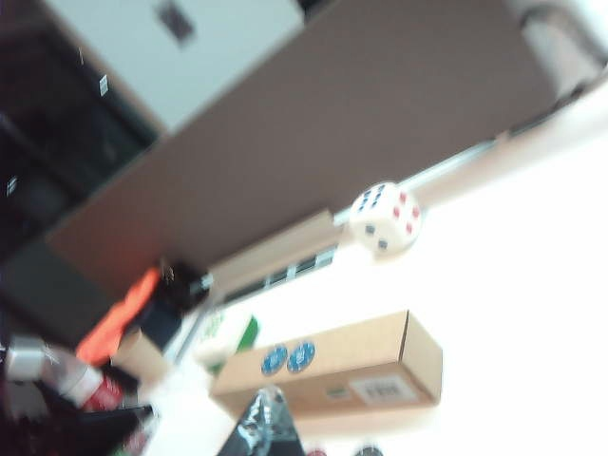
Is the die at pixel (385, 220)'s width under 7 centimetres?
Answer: No
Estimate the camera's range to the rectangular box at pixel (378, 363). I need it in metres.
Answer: About 0.404 metres.
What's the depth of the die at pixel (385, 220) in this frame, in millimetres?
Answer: The camera is 621 millimetres from the die at pixel (385, 220).
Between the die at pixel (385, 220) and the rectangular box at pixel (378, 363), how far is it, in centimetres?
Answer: Approximately 26.0 centimetres.
